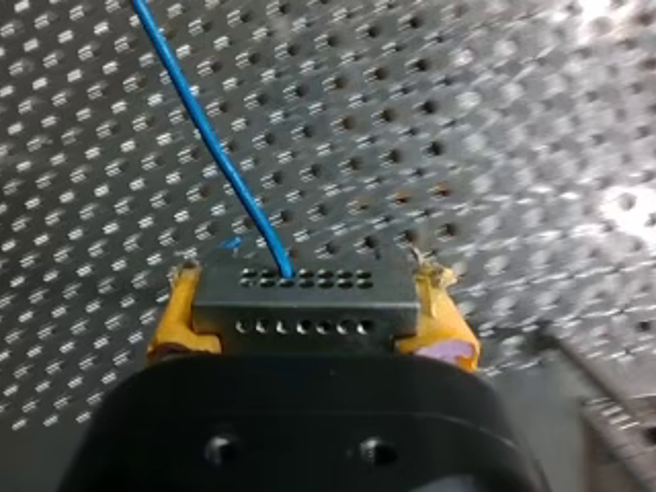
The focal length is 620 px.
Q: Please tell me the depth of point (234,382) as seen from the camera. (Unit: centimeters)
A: It's 8.4 centimeters away.
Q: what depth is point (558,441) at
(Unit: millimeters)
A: Depth: 318 millimeters.
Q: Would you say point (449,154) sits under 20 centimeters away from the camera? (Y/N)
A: N
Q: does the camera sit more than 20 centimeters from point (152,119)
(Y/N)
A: Y
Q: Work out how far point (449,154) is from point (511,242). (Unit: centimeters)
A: Roughly 5.4 centimeters.
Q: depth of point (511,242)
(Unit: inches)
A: Depth: 12.4 inches.
